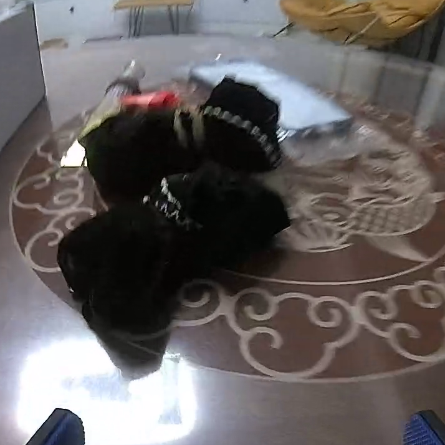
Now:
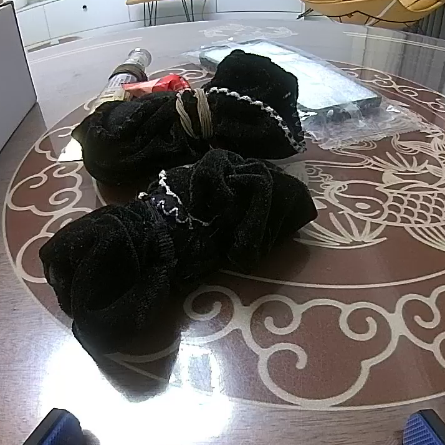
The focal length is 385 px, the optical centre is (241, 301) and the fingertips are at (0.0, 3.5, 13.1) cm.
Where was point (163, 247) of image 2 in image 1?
[164, 244]
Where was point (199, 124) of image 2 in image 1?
[193, 140]
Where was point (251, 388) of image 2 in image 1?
[234, 362]
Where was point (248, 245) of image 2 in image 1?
[235, 246]
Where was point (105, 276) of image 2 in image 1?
[118, 264]
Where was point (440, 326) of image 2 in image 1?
[394, 318]
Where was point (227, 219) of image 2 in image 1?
[219, 223]
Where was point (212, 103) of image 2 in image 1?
[206, 123]
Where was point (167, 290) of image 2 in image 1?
[165, 281]
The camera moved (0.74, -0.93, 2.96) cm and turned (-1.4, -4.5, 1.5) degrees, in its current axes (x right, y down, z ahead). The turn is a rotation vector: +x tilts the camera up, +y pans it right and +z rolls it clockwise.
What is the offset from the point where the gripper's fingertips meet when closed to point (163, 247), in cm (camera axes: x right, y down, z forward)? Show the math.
In image 1: (164, 244)
Lens distortion: small
Corrected for the turn = (164, 244) rotated by (1.4, 4.5, -1.5) degrees = (193, 237)
Shift in x = 193 - 163 = 30 px
Pixels from centre = 193 - 241 = -48 px
Depth = (focal length × move right - pixels from centre × move ahead) / shift = (385 × 0.74 - (-48) × 2.96) / 30 = (284.9 - (-142.08)) / 30 = 426.98 / 30 = 14.2 cm
Right of the camera = (x - centre x) × depth / focal length = (163 - 241) × 14.2 / 385 = -2.9 cm
Down from the camera = (y - centre y) × depth / focal length = (247 - 301) × 14.2 / 385 = -2.0 cm
Offset = (right, down, depth) - fingertips = (-2.9, -2.0, 14.2) - (0.0, 3.5, 13.1) = (-2.9, -5.5, 1.1) cm
Between the fingers? no
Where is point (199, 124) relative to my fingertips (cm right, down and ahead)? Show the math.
In image 1: (193, 140)
Lens distortion: large, but it mostly cancels out here
Corrected for the turn = (193, 140) rotated by (1.4, 4.5, -1.5) degrees = (219, 131)
Shift in x = 219 - 199 = 20 px
Pixels from centre = 219 - 241 = -22 px
Depth = (focal length × move right - pixels from centre × move ahead) / shift = (385 × 0.74 - (-22) × 2.96) / 20 = (284.9 - (-65.12)) / 20 = 350.02 / 20 = 17.5 cm
Right of the camera ≈ -2.0 cm
Down from the camera ≈ -8.7 cm
Offset = (right, down, depth) - fingertips = (-2.0, -8.7, 17.5) - (0.0, 3.5, 13.1) = (-2.0, -12.2, 4.4) cm
Between the fingers? no
